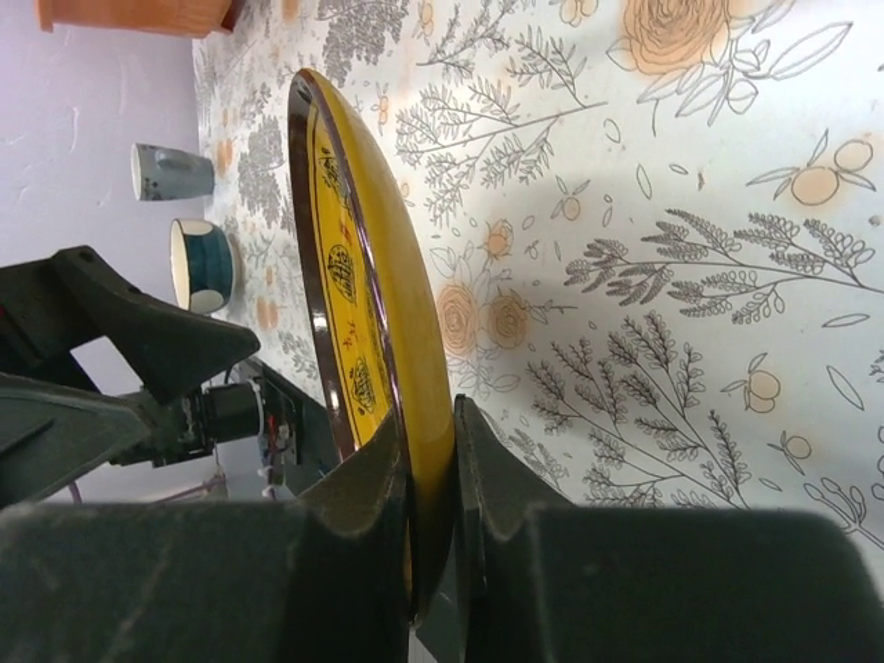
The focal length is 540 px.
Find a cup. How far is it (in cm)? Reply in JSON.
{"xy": [167, 173], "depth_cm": 66.0}
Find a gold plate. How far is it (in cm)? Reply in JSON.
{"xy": [363, 394], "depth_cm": 20.9}
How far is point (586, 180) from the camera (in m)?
0.21
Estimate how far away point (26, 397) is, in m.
0.19
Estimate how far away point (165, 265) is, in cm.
79.3
